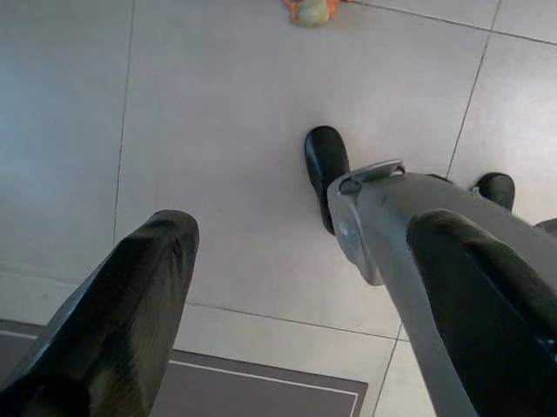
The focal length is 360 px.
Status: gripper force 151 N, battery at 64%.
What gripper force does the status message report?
151 N
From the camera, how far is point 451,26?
~54.1 centimetres
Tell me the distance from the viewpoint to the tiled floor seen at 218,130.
~58.5 centimetres
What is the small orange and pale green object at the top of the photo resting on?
The floor.
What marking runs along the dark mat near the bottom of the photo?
A thin pale line runs along it, just inside its edge.
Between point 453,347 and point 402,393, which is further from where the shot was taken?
point 402,393
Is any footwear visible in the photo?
Yes, black shoes.
